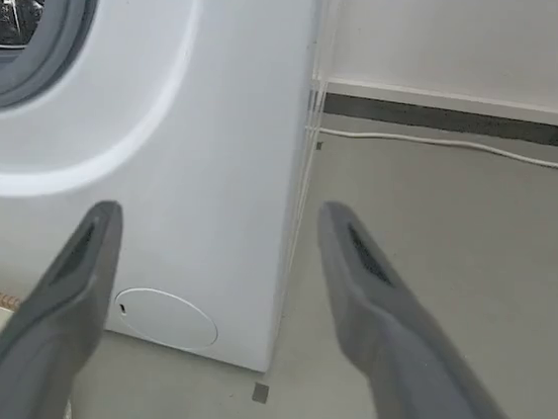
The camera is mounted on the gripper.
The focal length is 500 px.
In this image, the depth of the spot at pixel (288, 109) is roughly 30.2 centimeters.
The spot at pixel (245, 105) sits 30.5 centimeters from the camera.
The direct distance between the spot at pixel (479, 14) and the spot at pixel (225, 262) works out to 59.0 centimeters.
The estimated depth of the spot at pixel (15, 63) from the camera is 33.6 centimeters.
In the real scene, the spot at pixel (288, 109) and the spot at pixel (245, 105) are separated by 2.7 centimeters, point to point.
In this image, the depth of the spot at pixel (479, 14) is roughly 77.0 centimeters.
